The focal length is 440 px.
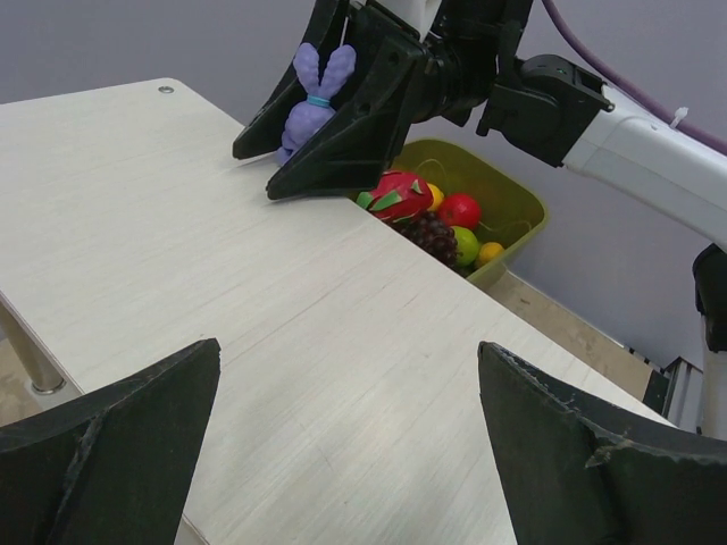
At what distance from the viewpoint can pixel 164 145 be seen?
312 mm

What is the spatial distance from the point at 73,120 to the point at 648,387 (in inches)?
33.72

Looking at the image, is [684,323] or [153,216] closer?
[153,216]

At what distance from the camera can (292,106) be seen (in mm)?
299

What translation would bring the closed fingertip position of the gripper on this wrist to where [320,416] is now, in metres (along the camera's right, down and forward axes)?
(-0.014, 0.038, 0.049)

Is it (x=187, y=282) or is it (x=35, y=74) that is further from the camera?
(x=35, y=74)

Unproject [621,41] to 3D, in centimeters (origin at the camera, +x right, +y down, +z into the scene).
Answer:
(36.5, -34.1, 63.5)

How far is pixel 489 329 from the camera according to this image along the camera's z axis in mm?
257

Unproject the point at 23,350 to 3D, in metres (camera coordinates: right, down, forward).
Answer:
(-0.322, 0.069, 0.405)

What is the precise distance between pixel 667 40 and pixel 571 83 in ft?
1.455

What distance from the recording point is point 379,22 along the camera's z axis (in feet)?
0.861

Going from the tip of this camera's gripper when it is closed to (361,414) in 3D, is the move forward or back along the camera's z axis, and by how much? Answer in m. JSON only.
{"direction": "forward", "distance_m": 0.054}

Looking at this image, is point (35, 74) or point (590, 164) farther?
point (35, 74)

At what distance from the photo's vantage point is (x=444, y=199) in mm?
829

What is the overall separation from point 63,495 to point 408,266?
225mm

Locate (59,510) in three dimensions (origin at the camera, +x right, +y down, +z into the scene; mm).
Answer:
(-50, 38, 71)

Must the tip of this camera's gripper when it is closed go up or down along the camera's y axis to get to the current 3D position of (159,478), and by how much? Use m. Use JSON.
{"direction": "down", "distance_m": 0.024}

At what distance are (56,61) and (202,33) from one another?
0.597 feet

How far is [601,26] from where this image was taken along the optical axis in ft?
2.108

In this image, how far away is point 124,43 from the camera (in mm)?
565

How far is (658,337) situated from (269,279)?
2.637 feet

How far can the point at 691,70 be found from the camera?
60.0cm

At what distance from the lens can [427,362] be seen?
0.231m

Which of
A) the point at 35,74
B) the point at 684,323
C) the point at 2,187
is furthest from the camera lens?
the point at 684,323

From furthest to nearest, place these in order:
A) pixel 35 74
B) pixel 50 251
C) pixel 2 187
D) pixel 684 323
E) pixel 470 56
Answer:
1. pixel 684 323
2. pixel 35 74
3. pixel 470 56
4. pixel 2 187
5. pixel 50 251

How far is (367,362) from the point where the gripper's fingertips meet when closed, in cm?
7.7

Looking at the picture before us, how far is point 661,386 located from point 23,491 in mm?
893
